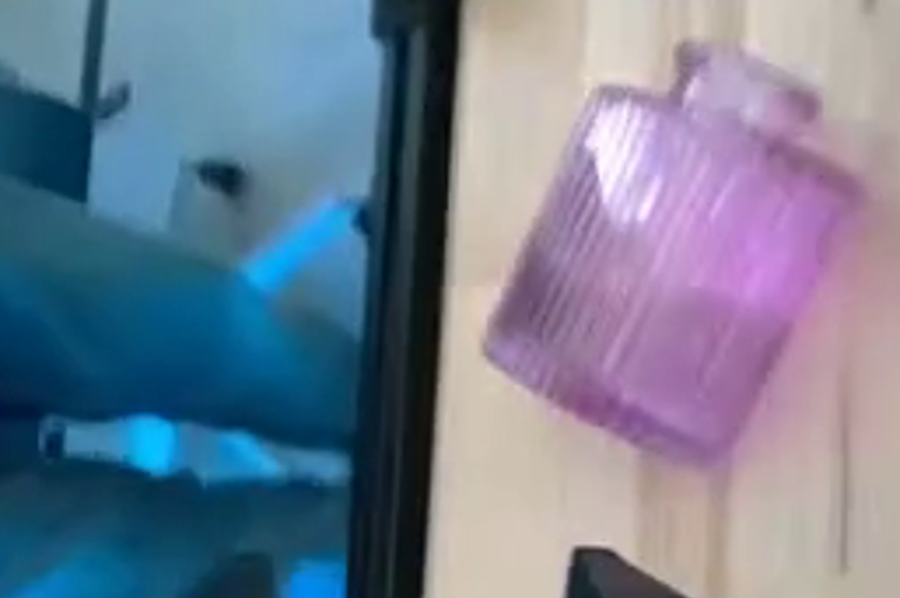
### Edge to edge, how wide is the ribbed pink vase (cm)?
My estimate is 6.2 centimeters.

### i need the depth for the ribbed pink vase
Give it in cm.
It's roughly 24.6 centimeters from the lens.

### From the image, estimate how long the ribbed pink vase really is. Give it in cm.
9.1 centimeters end to end.

